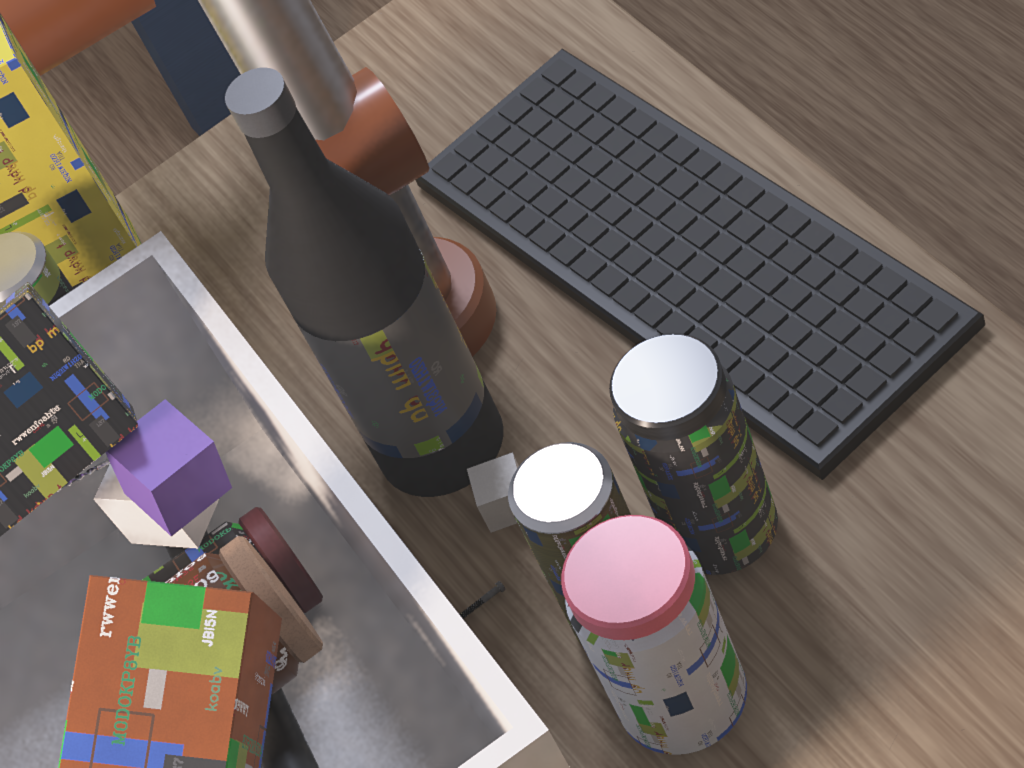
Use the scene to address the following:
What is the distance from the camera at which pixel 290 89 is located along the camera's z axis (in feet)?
4.054

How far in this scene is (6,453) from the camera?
1.177 meters

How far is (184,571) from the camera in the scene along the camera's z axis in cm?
115.7

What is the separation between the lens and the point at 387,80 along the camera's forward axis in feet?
5.054

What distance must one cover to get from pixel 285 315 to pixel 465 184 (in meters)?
0.137

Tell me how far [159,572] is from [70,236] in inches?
10.61

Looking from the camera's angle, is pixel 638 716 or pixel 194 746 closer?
pixel 194 746

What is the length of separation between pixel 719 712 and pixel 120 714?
0.308m

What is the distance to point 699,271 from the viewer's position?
1349 millimetres

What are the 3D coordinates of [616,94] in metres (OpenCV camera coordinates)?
(0.065, -0.180, 1.455)

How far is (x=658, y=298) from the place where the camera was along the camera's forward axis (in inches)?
53.14

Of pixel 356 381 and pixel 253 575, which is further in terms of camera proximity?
pixel 356 381

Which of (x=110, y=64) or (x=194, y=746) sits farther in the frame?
(x=110, y=64)

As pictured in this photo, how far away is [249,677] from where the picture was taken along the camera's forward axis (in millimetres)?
1050

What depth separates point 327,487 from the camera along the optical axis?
1.152 meters

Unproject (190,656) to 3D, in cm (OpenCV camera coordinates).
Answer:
(-14.2, 12.1, 103.5)

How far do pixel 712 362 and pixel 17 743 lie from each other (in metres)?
0.458

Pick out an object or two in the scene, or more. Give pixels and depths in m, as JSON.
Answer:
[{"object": "cube", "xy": [169, 468], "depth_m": 1.191}]
